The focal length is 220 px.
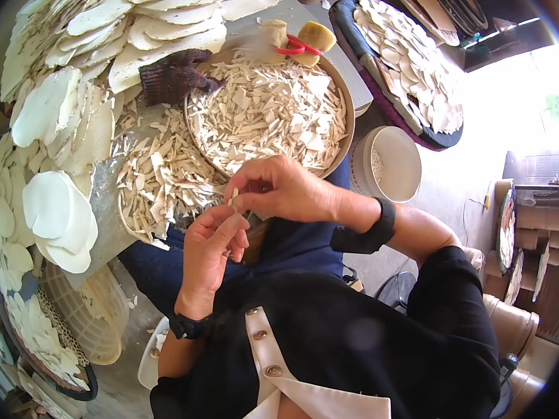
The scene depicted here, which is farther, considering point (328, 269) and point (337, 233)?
point (328, 269)

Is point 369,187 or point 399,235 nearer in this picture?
point 399,235

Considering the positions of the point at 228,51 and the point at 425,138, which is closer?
the point at 228,51

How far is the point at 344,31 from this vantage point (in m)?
0.563

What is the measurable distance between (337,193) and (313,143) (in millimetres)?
167

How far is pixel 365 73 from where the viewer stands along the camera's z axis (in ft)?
1.979

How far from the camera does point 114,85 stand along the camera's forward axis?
226mm

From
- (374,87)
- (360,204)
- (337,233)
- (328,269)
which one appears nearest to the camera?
(360,204)

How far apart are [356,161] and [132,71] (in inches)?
28.95

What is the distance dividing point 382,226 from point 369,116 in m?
0.909

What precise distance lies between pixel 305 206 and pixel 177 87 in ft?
0.837

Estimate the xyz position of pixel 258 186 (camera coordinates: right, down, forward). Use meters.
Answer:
(-0.026, -0.029, 0.270)

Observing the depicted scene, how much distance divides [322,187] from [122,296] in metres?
1.048

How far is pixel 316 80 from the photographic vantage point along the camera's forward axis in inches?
13.90

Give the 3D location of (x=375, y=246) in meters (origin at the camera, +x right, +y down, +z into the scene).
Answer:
(0.132, 0.051, 0.271)

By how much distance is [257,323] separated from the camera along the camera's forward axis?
234mm

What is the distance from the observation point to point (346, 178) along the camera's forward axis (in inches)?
18.44

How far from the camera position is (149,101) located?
277mm

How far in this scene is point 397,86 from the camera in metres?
0.597

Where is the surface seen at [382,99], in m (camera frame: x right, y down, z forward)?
(0.366, -0.381, 0.623)

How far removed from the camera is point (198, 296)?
0.808 ft

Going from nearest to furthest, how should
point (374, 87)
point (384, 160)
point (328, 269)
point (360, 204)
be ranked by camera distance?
point (360, 204) → point (328, 269) → point (374, 87) → point (384, 160)

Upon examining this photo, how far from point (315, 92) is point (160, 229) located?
0.363 meters
